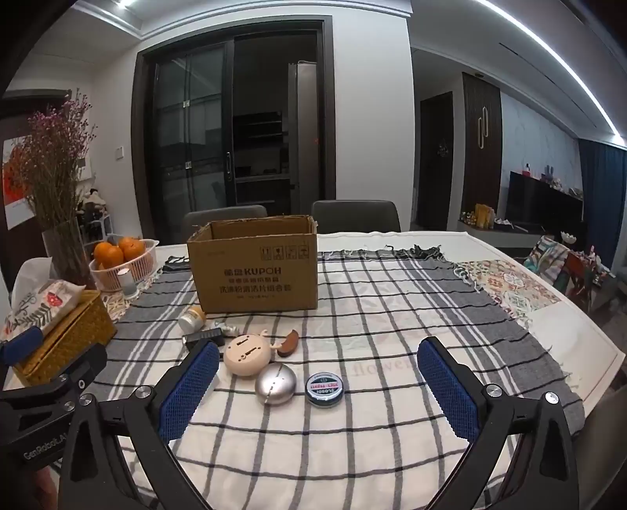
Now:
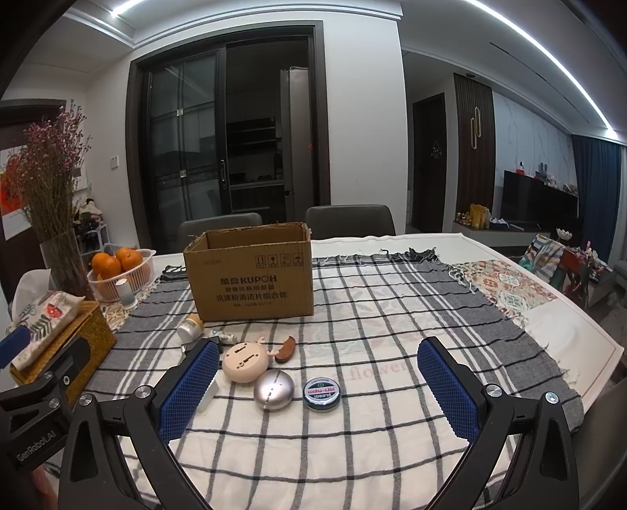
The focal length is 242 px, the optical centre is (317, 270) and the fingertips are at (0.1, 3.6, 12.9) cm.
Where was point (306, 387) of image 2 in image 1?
[309, 382]
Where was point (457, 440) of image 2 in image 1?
[457, 440]
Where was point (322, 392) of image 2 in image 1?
[325, 388]
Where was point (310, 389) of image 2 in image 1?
[313, 384]
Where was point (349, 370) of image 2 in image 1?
[352, 366]
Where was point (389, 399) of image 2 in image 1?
[392, 396]
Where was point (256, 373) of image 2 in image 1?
[257, 366]
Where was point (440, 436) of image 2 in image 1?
[442, 435]
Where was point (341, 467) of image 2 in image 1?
[342, 464]
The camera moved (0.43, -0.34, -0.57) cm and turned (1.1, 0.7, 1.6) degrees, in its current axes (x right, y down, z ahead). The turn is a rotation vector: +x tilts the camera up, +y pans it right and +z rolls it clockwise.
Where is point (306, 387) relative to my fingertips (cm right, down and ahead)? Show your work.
Same point in image 1: (309, 382)
Lens distortion: small
Corrected for the turn = (309, 382) rotated by (-1.1, -0.7, -1.6) degrees = (309, 388)
Disparity in x = 309 - 306 = 3 px, too small to triangulate
Estimated depth ≈ 28.7 cm
Right of the camera ≈ -1.4 cm
Down from the camera ≈ 15.2 cm
Offset = (right, down, depth) - fingertips = (-1.4, 15.2, 28.7) - (0.1, 3.6, 12.9) = (-1.5, 11.6, 15.8) cm
Between the fingers? no
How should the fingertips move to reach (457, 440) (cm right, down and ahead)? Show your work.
Same point in image 1: (457, 440)
Lens distortion: too large to triangulate
Estimated depth ≈ 20.0 cm
Right of the camera ≈ 16.8 cm
Down from the camera ≈ 20.5 cm
Offset = (right, down, depth) - fingertips = (16.8, 20.5, 20.0) - (0.1, 3.6, 12.9) = (16.7, 16.9, 7.1) cm
Between the fingers? no
